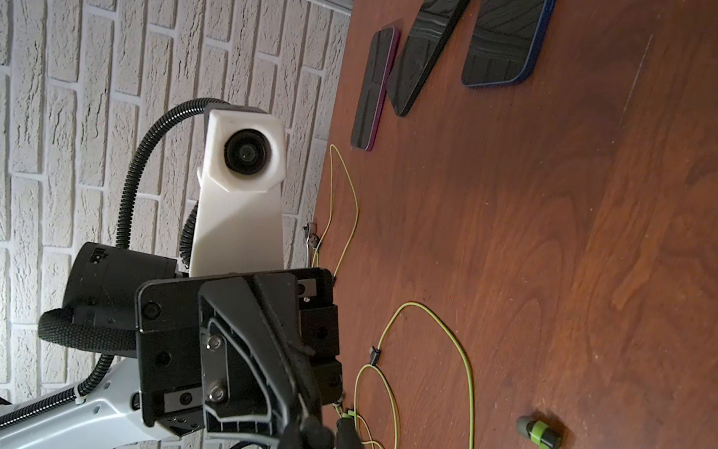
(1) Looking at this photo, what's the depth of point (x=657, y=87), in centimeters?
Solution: 19.1 centimeters
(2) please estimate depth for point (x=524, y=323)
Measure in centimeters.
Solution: 23.5 centimeters
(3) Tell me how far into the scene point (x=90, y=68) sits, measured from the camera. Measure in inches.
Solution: 21.4 inches
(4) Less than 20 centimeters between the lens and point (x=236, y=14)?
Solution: no
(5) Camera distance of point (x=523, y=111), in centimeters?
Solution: 26.0 centimeters
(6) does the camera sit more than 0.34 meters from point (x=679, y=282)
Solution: no
